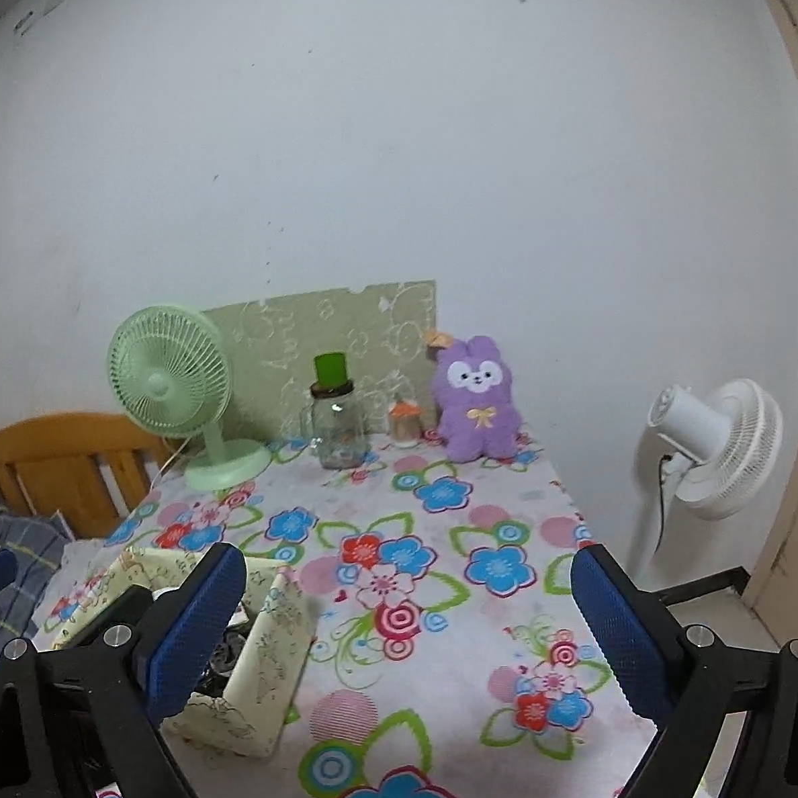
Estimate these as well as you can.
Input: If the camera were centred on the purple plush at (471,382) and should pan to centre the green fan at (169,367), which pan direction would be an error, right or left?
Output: right
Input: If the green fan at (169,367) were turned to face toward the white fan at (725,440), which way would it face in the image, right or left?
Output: right
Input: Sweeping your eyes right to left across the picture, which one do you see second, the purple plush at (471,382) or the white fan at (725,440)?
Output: the purple plush
